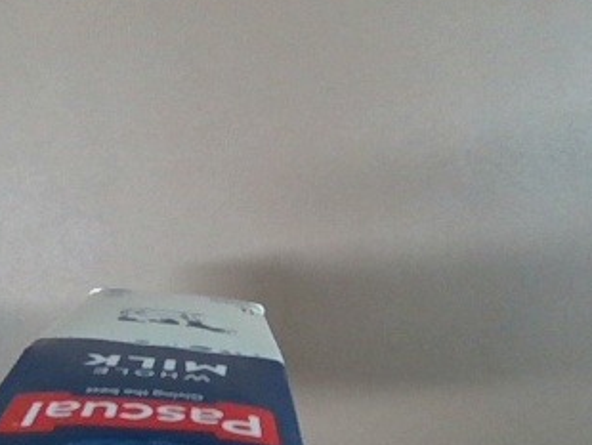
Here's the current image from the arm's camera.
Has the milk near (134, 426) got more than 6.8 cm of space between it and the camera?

yes

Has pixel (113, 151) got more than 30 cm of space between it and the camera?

yes

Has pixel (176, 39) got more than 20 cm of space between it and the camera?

yes

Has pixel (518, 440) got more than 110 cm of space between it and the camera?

no

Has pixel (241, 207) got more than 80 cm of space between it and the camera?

no

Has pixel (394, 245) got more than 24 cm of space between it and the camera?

yes

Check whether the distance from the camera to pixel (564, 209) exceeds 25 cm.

yes

